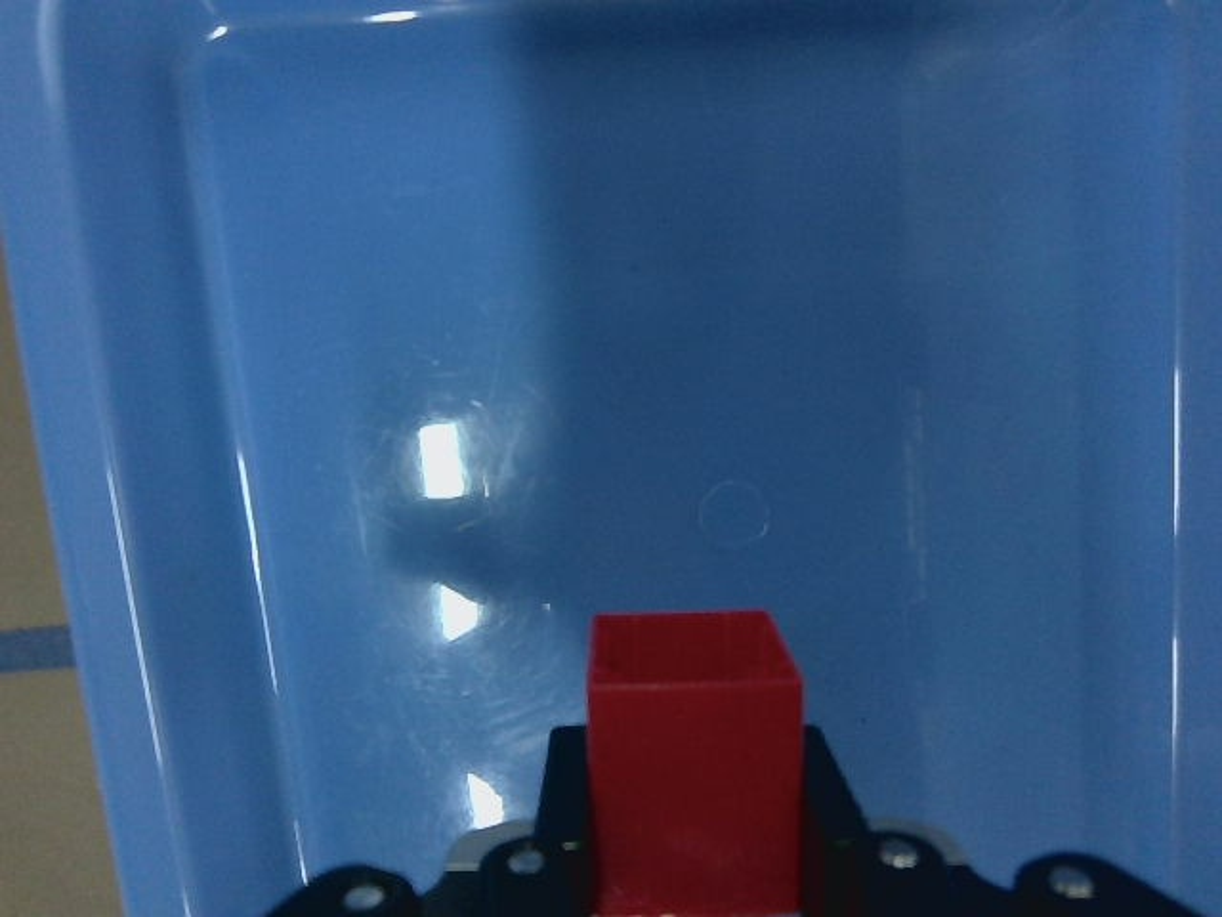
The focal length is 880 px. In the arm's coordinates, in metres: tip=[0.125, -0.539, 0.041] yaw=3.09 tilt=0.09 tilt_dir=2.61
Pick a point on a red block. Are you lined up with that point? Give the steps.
Red block: at (692, 757)
Where the gripper would land: (684, 778)
Gap right in the image ~ -0.003 m
Gap up in the image ~ 0.017 m
Image right, in the arm's axes = (cos(yaw), sin(yaw)) = (cos(3.09), sin(3.09)) = (-0.999, 0.052)
Image up, in the arm's axes = (-sin(yaw), cos(yaw)) = (-0.052, -0.999)
Move = gap right * image right + gap up * image up = -0.003 * (-0.999, 0.052) + 0.017 * (-0.052, -0.999) = (0.002, -0.017) m
Target = tip + move = (0.125, -0.539) + (0.002, -0.017) = (0.127, -0.556) m
Length of the move = sqrt(0.002**2 + (-0.017)**2) = 0.017 m
Lined up (within 0.02 m)? 0.017 < 0.02, so yes
